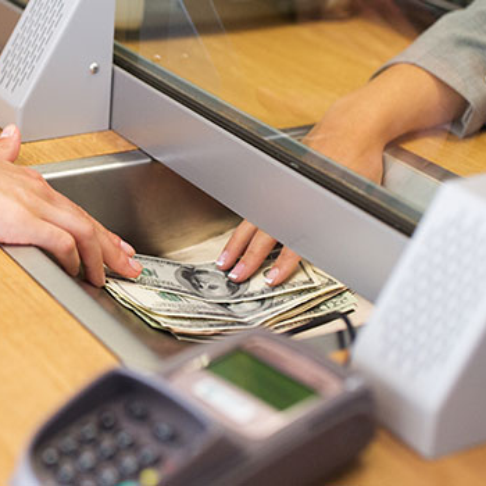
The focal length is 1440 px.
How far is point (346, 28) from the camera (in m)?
1.173
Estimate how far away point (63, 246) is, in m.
0.922
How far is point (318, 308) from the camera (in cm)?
98.1
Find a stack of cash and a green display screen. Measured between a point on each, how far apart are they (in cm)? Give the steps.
Stack of cash: at (227, 299), depth ~ 101.7 cm
Green display screen: at (260, 379), depth ~ 71.4 cm
Offset in the image plane ~ 3.7 cm
Depth offset = 101.7 - 71.4 = 30.3 cm
Distance = sqrt(offset in the image plane**2 + depth offset**2) = sqrt(3.7**2 + 30.3**2) = 30.5 cm
